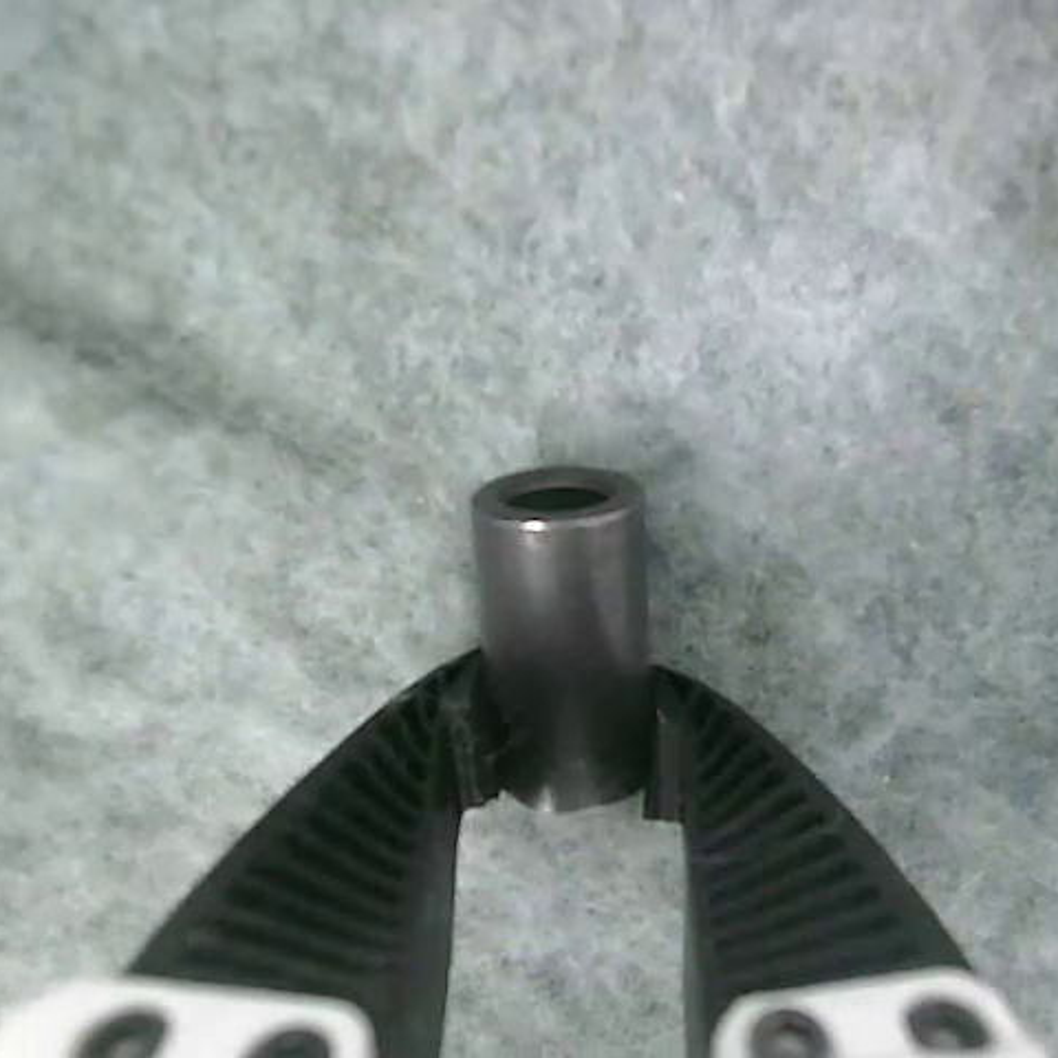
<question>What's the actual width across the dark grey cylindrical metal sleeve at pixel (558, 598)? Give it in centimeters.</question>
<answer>1.8 centimeters.</answer>
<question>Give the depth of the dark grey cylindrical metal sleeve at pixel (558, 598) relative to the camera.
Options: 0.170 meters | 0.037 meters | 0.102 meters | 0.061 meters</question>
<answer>0.102 meters</answer>
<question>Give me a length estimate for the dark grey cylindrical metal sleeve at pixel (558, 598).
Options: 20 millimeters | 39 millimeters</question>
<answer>39 millimeters</answer>
